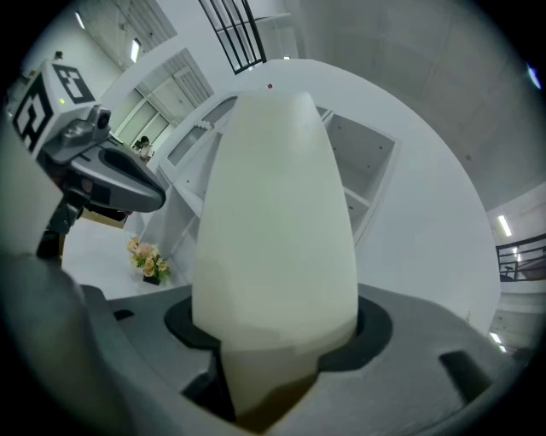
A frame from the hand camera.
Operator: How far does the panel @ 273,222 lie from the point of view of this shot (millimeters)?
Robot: 57
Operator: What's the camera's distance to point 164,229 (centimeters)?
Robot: 55
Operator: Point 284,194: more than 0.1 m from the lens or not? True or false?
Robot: False
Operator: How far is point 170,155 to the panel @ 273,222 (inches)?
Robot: 33
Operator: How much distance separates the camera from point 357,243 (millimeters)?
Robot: 272
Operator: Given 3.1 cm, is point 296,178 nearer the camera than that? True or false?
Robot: False
